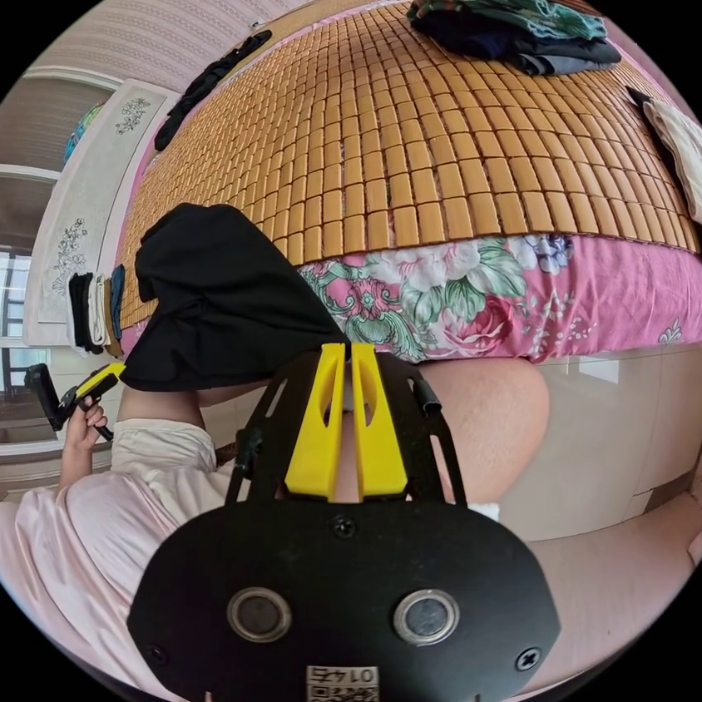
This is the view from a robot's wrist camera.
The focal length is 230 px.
How far into the scene is the point at x=157, y=454, counting from the camera, in cm? Roughly is fine.
=> 28
what depth is the point at x=397, y=327 at
[cm] Roughly is fine.
=> 22
Please compare the point at x=239, y=516 and the point at x=413, y=459 and say which is nearer to the camera.
=> point at x=239, y=516
Estimate the real-world distance between the point at x=457, y=284 and the point at x=461, y=232. [cm] Roughly is fine.
=> 5
how far the point at x=413, y=459 from the point at x=397, y=327
[cm] Roughly is fine.
=> 17
Give an estimate of the distance between the point at x=546, y=295 and the point at x=157, y=454. [cm] Roughly is fine.
=> 54
How far is the point at x=546, y=295 from me, looking through this camera, in cm? Roughly is fine.
=> 15
Determine whether the point at x=461, y=232 is positioned at a distance of less than 7 cm from the camera.
=> no
